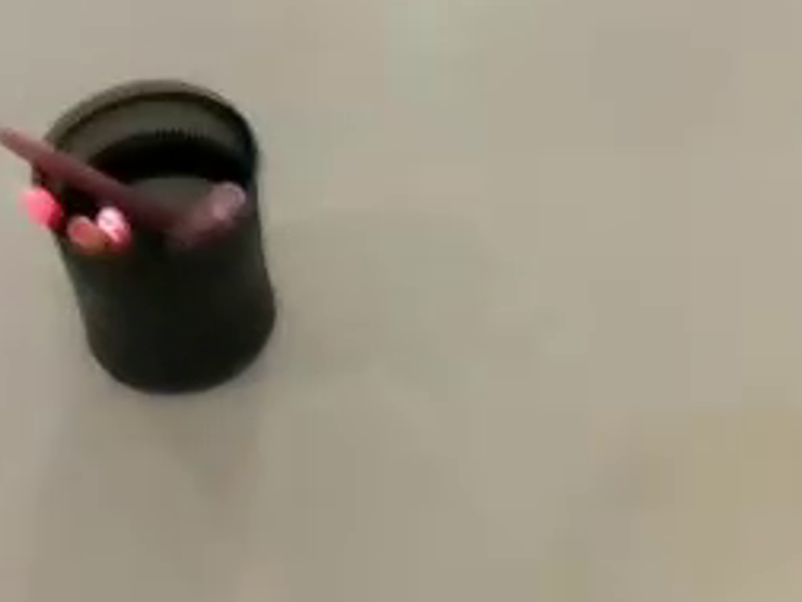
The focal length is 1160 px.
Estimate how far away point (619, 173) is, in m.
0.51
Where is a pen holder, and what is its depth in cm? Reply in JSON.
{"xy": [179, 313], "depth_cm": 42.6}
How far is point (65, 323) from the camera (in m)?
0.50
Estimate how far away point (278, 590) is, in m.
0.44
